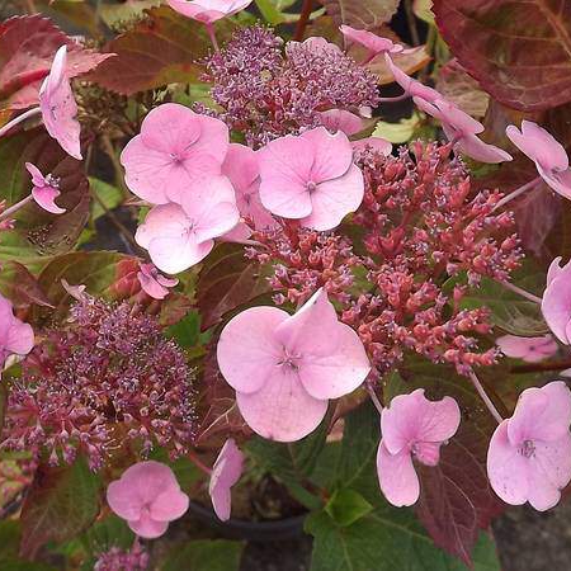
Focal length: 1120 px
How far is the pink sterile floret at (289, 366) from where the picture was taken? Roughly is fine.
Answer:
26 centimeters or so.
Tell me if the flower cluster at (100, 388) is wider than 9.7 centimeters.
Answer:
no
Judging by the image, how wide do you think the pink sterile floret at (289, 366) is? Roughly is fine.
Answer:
It's about 3 centimeters across.
